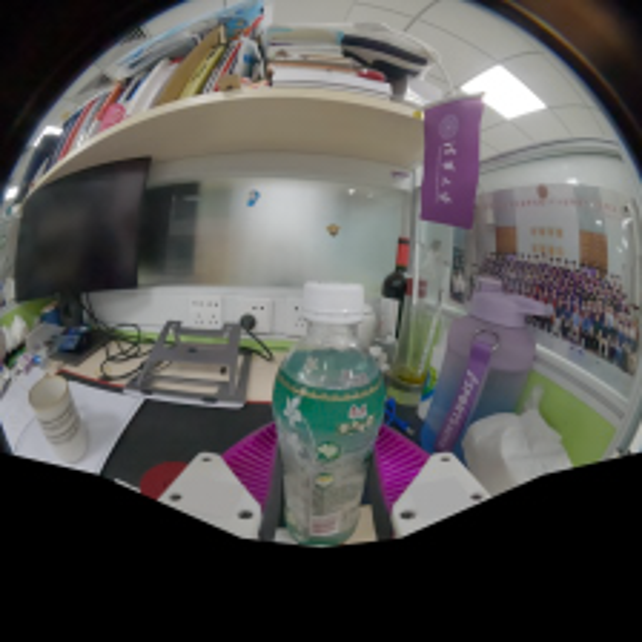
The real-world distance between pixel x=253, y=213 and pixel x=442, y=219 is approximately 40.6 cm.
A string stretched from pixel x=239, y=130 to pixel x=396, y=394 would measure 55.6 cm.
For pixel x=382, y=445 versus pixel x=442, y=219, the deeper object is pixel x=442, y=219.
Pixel x=253, y=213 is farther from the camera than pixel x=302, y=442 by 41.7 cm.
